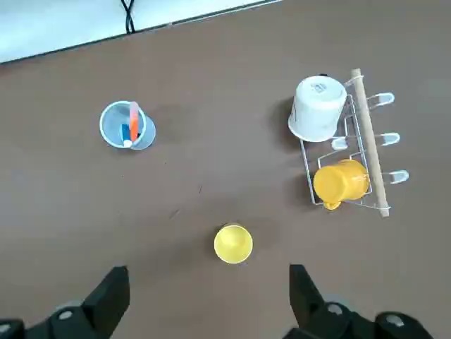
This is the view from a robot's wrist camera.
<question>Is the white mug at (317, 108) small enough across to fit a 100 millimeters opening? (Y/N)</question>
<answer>Y</answer>
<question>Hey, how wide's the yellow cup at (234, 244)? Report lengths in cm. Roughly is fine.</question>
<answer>Around 8 centimeters across.</answer>
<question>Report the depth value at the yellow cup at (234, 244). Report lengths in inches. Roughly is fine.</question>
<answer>About 23 inches from the camera.</answer>
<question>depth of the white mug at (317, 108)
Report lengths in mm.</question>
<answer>Close to 457 millimeters.</answer>
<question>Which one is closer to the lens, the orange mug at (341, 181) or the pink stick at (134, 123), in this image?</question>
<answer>The orange mug, by the look of it.</answer>
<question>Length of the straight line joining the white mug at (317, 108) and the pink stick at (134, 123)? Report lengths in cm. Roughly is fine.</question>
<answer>34 centimeters</answer>
